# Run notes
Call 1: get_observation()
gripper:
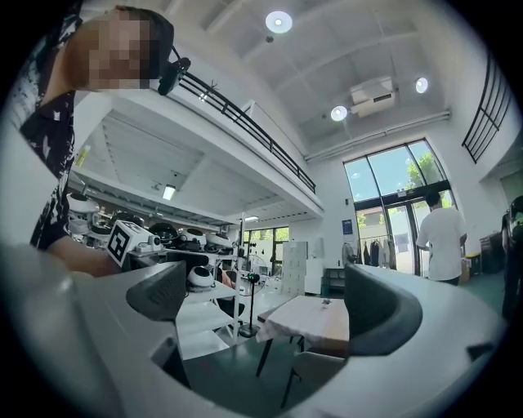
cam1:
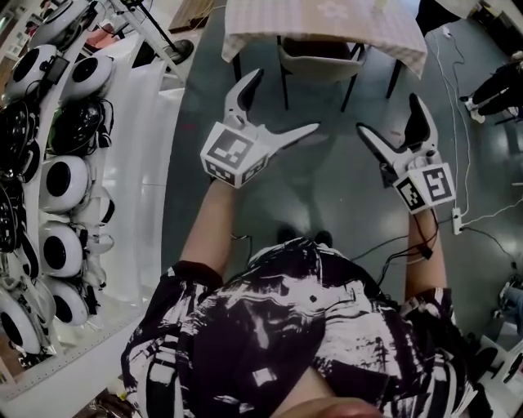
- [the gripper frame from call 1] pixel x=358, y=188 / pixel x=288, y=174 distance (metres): 3.2
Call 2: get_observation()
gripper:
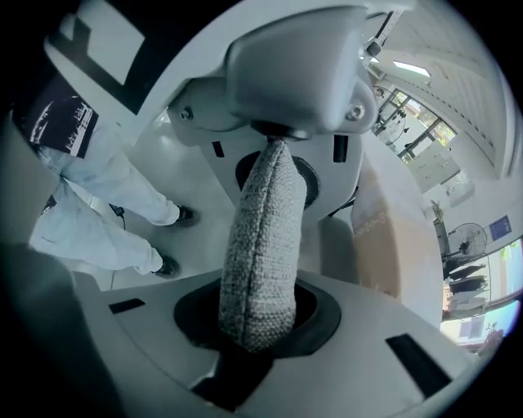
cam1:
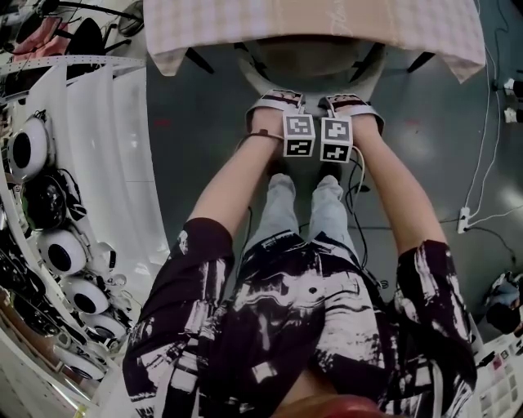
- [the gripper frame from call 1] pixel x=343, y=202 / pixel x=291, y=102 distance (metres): 3.9
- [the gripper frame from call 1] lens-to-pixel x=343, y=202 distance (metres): 3.8
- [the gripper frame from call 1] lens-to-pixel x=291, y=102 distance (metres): 3.4
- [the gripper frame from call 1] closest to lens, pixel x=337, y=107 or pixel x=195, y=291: pixel x=195, y=291
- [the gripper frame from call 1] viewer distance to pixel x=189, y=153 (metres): 1.8
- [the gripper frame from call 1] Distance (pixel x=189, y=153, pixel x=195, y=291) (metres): 2.0
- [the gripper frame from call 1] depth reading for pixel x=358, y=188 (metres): 3.7
